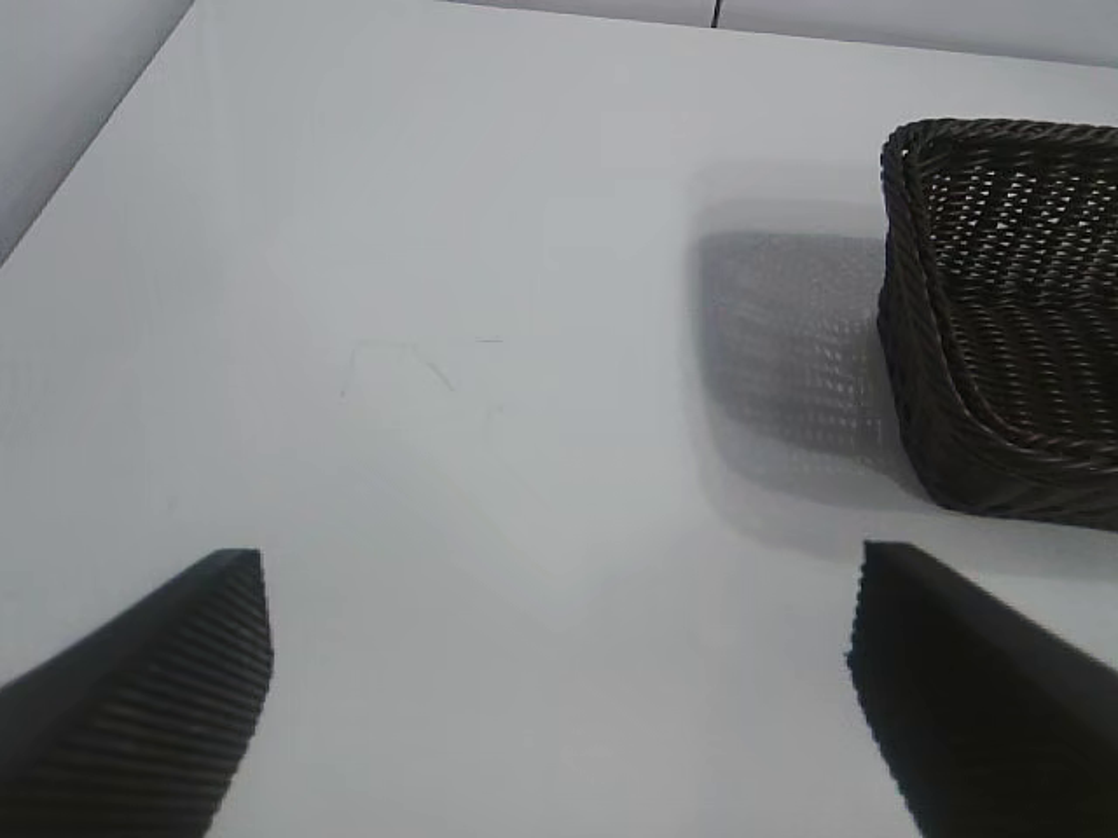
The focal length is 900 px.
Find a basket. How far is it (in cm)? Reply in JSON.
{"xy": [1000, 295], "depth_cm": 49.6}
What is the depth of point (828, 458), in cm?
43.2
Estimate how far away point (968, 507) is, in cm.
40.7
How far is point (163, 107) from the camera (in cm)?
56.3
